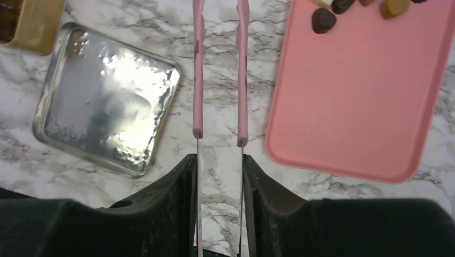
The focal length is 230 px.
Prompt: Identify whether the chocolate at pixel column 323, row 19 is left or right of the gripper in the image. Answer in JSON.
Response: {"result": "right"}

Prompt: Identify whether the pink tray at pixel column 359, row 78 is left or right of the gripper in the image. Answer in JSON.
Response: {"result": "right"}

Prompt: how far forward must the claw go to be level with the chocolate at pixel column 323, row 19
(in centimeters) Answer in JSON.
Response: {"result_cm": 22.9}

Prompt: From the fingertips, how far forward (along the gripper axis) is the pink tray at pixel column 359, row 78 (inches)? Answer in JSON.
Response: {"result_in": 7.2}

